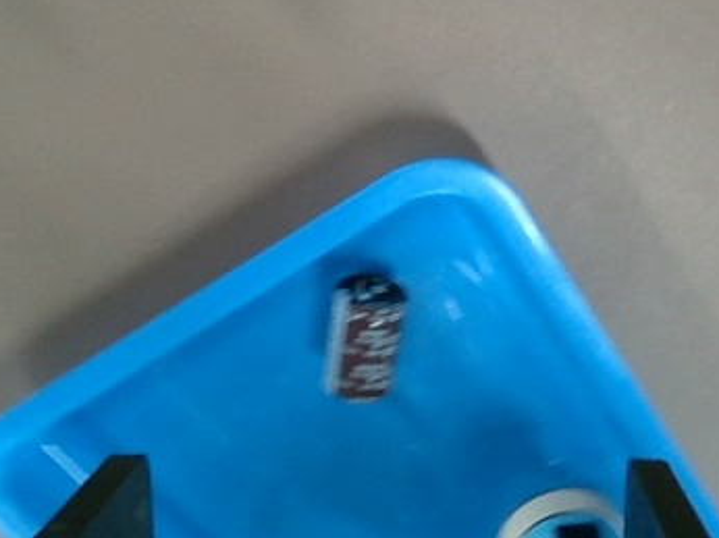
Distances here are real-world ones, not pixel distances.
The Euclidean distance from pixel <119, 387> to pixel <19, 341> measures 46 millimetres.
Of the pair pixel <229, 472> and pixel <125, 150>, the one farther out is pixel <229, 472>.
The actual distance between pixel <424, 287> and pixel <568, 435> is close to 110 millimetres.
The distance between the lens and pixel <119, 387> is 370 millimetres.
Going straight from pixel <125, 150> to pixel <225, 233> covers 51 millimetres.
